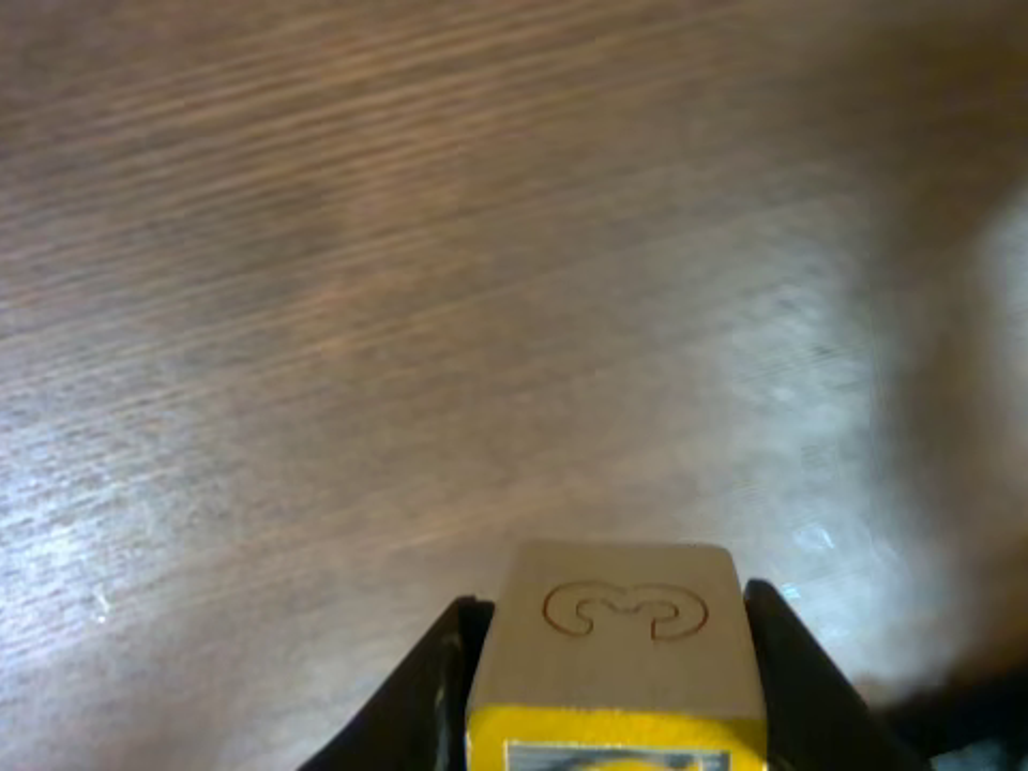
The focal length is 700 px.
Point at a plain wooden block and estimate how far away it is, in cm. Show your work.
Position in the image: (617, 675)
Edge pixels: (482, 656), (752, 656)
Span in the image = 752 - 482 = 270 px
Physical span ~ 2.8 cm
Depth = focal length * physical span / span in the image = 700 * 2.8 / 270 = 7.3 cm
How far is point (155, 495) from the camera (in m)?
0.15
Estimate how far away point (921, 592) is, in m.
0.22
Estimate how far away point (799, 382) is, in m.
0.17
